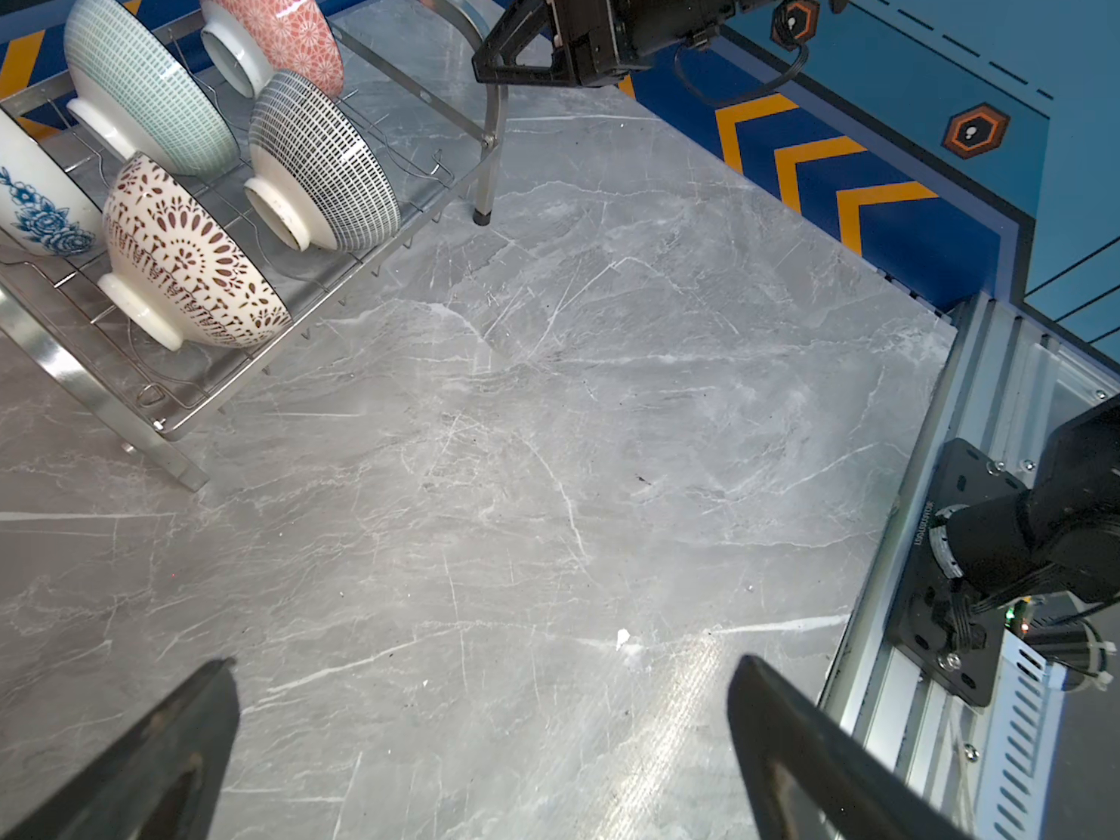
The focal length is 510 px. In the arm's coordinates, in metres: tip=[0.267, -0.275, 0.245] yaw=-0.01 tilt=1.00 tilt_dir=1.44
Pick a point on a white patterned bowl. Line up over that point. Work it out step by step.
White patterned bowl: pixel (183, 279)
Where the gripper would land: (418, 702)
Error right in the picture ≈ -0.134 m
Error up in the picture ≈ 0.174 m
Picture right, in the arm's axes = (cos(yaw), sin(yaw)) = (cos(-0.01), sin(-0.01)) = (1.000, -0.010)
Picture up, in the arm's axes = (-sin(yaw), cos(yaw)) = (0.010, 1.000)
Move = error right × picture right + error up × picture up = -0.134 × (1.000, -0.010) + 0.174 × (0.010, 1.000) = (-0.132, 0.175) m
Goal = tip + move = (0.267, -0.275) + (-0.132, 0.175) = (0.135, -0.100) m
Distance to move = √((-0.132)² + 0.175²) = 0.219 m
Lined up to begin with (within 0.02 m)? 0.219 ≥ 0.02, so no
